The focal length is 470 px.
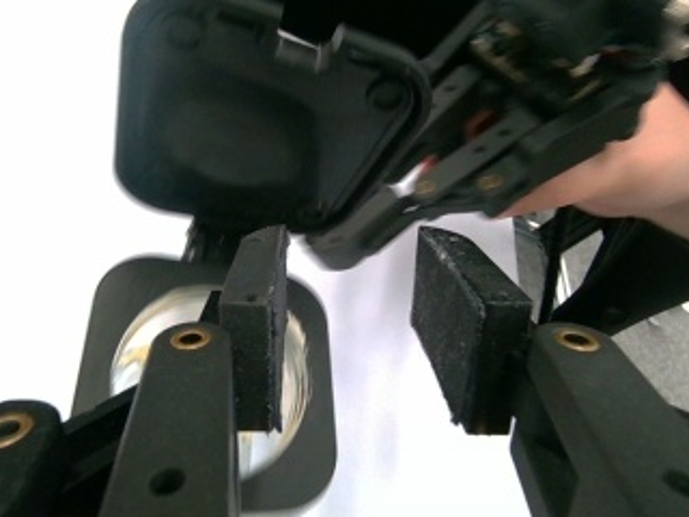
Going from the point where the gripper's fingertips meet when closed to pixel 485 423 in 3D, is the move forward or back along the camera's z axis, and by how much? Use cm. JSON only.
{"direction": "back", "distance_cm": 3.1}

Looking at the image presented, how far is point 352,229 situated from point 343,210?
0.030 metres

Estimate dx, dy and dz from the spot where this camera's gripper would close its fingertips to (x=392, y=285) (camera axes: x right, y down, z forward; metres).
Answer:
(0.028, 0.014, 0.176)

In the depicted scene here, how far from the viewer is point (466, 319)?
0.264ft

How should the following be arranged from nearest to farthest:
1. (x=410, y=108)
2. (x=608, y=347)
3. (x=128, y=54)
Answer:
(x=608, y=347) → (x=128, y=54) → (x=410, y=108)

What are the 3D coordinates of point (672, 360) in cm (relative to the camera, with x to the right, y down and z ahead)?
(89.8, 28.1, 135.4)

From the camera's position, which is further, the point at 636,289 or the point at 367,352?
the point at 636,289

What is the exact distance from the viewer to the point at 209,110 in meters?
0.110

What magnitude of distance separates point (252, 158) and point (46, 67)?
0.212m

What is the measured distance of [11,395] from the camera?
0.573ft

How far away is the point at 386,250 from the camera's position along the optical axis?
0.985 ft

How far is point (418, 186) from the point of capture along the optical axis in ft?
0.566

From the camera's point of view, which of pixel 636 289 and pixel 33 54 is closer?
pixel 33 54

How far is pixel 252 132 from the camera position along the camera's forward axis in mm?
117

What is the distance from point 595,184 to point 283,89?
0.142 m

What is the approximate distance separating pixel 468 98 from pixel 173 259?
125 mm

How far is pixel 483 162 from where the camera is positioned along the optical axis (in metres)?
0.166

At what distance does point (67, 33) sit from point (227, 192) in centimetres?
22.6

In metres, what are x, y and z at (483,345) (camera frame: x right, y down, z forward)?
(0.022, 0.014, 0.077)

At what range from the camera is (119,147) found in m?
0.117

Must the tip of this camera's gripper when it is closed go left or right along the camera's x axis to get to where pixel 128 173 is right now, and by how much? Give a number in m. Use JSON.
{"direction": "left", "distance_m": 0.060}

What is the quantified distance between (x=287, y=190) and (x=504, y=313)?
0.081m

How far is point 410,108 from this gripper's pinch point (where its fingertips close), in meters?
0.042

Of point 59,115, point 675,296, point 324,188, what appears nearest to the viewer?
point 324,188

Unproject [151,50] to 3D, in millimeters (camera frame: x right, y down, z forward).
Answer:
(-41, -44, 95)

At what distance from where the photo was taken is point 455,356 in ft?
0.277

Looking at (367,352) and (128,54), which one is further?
(367,352)
